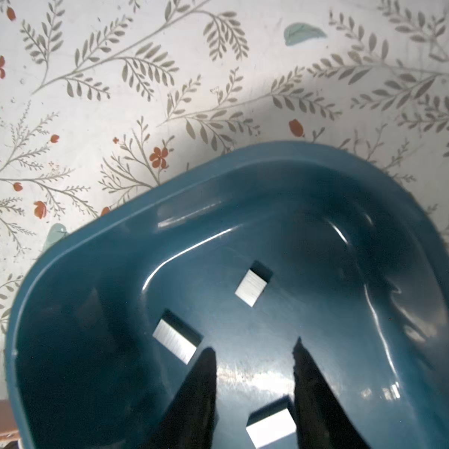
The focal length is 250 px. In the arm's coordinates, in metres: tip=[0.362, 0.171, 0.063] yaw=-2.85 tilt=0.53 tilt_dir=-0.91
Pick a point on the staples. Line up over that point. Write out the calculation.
Staples: at (271, 427)
Going straight down, the gripper lands at: (270, 317)
Offset right in the picture ≈ 0.001 m
Offset up in the picture ≈ -0.057 m
Picture right, in the arm's axes = (cos(yaw), sin(yaw)) = (cos(-2.85), sin(-2.85)) = (-0.958, -0.287)
Picture up, in the arm's axes = (-sin(yaw), cos(yaw)) = (0.287, -0.958)
Move = offset right × picture right + offset up × picture up = 0.001 × (-0.958, -0.287) + (-0.057) × (0.287, -0.958) = (-0.017, 0.054) m
New position = tip + move = (0.362, 0.171) + (-0.017, 0.054) = (0.345, 0.225) m
Distance to move = √((-0.017)² + 0.054²) = 0.057 m
Lined up before moving (within 0.02 m)? 0.057 ≥ 0.02, so no
